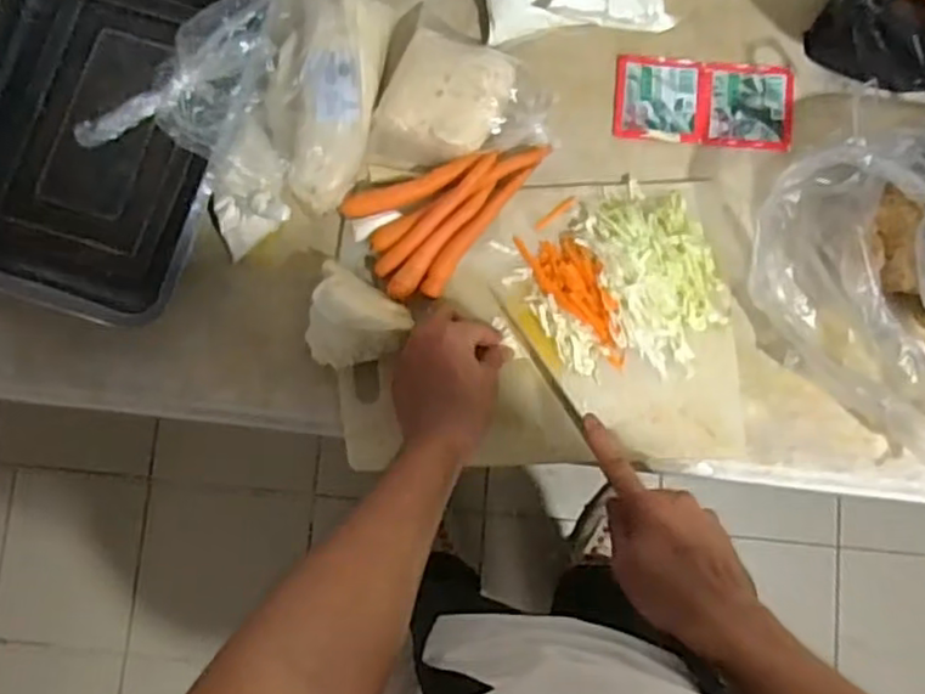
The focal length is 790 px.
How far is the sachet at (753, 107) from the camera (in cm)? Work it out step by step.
Edge pixels: (702, 107), (793, 107)
Real size ~ 8.4 cm
Apparent size = 793 - 702 = 91 px
Depth = focal length * real size / apparent size = 790 * 8.4 / 91 = 72.9 cm
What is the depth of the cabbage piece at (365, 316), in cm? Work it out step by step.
Edge pixels: (311, 294), (396, 350)
Real size ~ 8.3 cm
Apparent size = sqrt((396 - 311)**2 + (350 - 294)**2) = 102 px
Depth = focal length * real size / apparent size = 790 * 8.3 / 102 = 64.3 cm
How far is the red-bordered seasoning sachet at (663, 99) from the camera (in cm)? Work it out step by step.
Edge pixels: (614, 98), (700, 98)
Real size ~ 7.9 cm
Apparent size = 700 - 614 = 86 px
Depth = focal length * real size / apparent size = 790 * 7.9 / 86 = 72.6 cm
